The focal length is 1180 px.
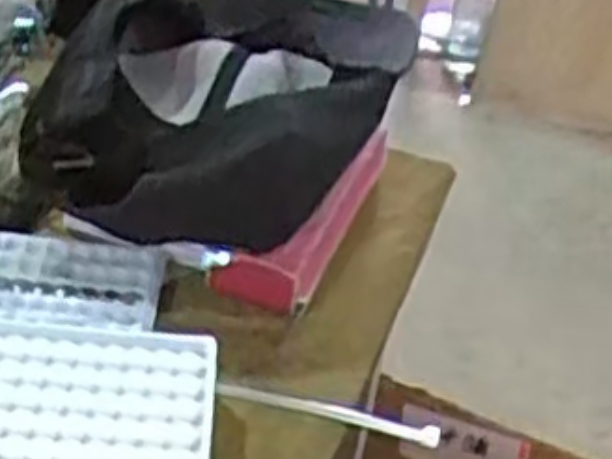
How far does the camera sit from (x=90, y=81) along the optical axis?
0.592 metres

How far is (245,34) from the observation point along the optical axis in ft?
2.314

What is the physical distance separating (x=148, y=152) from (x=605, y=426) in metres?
1.113

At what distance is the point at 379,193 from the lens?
703 millimetres

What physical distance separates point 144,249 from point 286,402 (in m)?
0.115

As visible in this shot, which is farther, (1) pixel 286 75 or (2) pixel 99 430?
(1) pixel 286 75

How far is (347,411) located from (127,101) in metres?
0.205

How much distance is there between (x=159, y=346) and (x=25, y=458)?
0.089 m

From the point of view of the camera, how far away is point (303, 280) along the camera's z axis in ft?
2.021

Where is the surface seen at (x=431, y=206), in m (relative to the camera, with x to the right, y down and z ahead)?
(0.075, -0.014, 0.709)

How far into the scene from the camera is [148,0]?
651 mm

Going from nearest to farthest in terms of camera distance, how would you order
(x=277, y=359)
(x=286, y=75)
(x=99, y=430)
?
1. (x=99, y=430)
2. (x=277, y=359)
3. (x=286, y=75)

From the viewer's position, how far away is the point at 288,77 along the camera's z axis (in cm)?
67.6

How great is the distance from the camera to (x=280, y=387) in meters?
0.567

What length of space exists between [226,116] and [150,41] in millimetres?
120

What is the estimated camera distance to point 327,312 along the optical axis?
0.623 meters

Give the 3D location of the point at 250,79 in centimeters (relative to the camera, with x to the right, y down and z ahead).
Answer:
(-3.1, -8.4, 66.4)

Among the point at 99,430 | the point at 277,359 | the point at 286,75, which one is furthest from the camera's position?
the point at 286,75

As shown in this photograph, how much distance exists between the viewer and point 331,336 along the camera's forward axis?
2.007ft

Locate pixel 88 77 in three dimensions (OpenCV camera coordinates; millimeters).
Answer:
(-109, -77, 591)

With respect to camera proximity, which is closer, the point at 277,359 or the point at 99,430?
the point at 99,430

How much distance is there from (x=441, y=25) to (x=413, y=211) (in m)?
1.830

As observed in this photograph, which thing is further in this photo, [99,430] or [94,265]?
[94,265]
